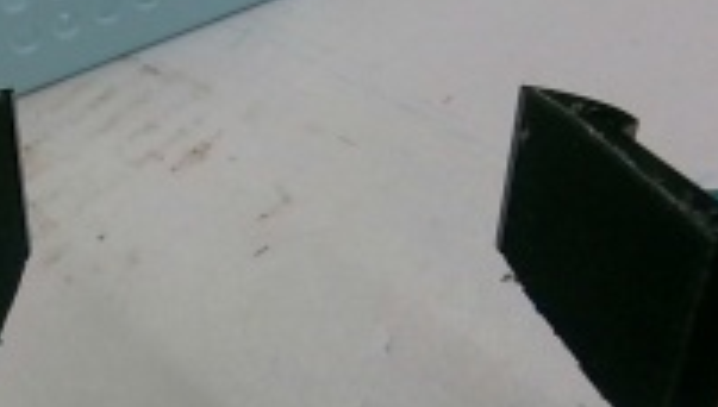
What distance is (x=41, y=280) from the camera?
194mm

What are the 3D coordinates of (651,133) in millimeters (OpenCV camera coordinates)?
(85, -21, 254)

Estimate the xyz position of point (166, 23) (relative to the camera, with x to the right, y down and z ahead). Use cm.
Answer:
(-7.0, -6.6, 27.4)

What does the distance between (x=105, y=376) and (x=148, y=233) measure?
47 mm

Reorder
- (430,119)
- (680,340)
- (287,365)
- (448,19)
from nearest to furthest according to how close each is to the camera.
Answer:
(680,340) < (287,365) < (430,119) < (448,19)

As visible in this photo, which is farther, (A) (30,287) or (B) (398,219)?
(B) (398,219)

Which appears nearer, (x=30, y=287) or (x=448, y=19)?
(x=30, y=287)

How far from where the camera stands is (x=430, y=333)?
0.19 metres

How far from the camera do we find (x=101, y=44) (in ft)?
0.86

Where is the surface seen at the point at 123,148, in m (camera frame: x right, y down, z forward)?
(-0.074, -0.017, 0.235)

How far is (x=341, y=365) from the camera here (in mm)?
185

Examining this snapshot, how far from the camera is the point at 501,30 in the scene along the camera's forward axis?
0.29 m

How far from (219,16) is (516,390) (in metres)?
0.18

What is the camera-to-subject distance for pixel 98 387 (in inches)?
6.85

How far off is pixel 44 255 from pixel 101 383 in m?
0.05

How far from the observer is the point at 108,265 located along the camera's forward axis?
20.0 centimetres

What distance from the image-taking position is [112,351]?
181mm

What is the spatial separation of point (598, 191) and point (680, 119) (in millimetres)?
179

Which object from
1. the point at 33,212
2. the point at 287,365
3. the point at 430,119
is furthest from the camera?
the point at 430,119

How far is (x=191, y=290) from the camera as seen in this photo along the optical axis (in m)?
0.20

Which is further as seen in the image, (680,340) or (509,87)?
(509,87)

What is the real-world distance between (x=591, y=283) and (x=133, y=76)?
7.93 inches
